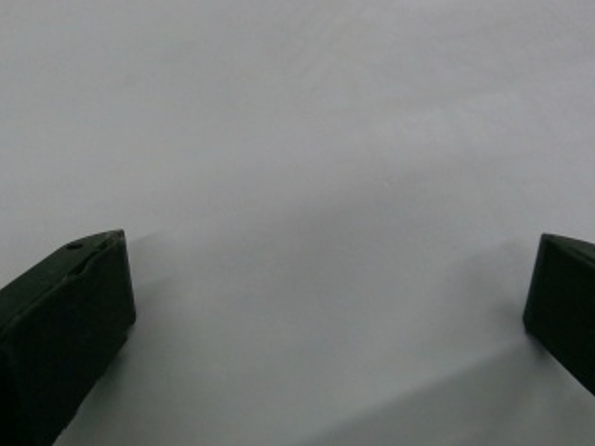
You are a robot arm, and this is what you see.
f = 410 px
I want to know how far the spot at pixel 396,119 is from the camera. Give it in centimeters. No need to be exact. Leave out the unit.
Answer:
13
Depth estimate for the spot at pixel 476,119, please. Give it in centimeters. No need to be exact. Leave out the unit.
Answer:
13
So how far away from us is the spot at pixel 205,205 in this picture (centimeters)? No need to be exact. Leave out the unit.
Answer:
11
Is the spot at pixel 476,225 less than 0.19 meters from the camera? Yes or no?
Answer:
yes
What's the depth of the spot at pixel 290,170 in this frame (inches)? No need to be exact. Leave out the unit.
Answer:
5
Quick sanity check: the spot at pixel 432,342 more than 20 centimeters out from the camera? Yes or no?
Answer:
no
